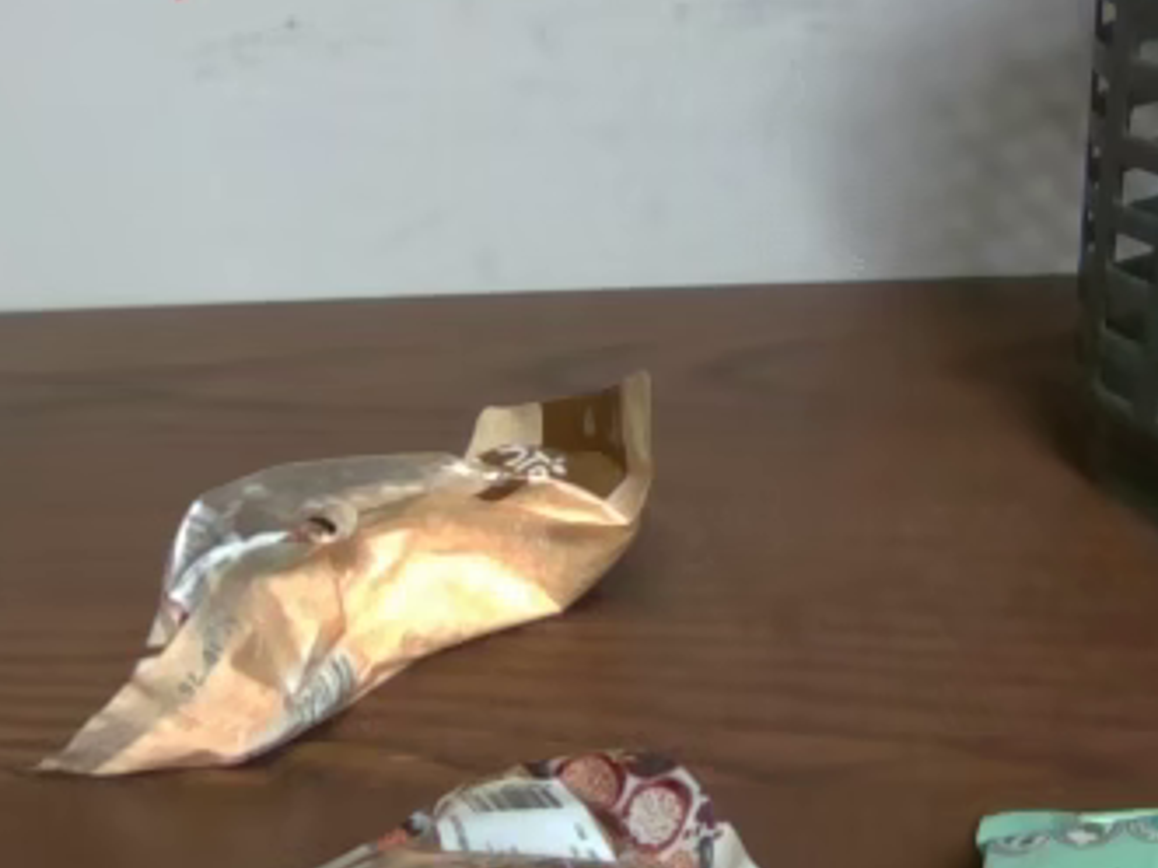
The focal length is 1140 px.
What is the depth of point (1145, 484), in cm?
41.0
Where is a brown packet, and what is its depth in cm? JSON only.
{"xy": [362, 558], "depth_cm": 35.8}
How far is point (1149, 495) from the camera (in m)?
0.410
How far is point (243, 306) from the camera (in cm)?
63.5
